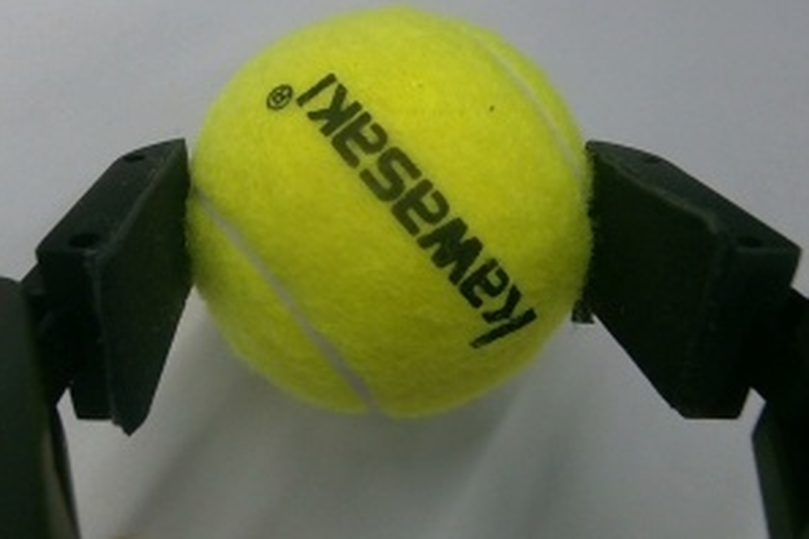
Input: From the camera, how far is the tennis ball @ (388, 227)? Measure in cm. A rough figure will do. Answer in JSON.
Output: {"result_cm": 8}
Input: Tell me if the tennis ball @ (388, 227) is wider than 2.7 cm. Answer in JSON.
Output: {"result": true}
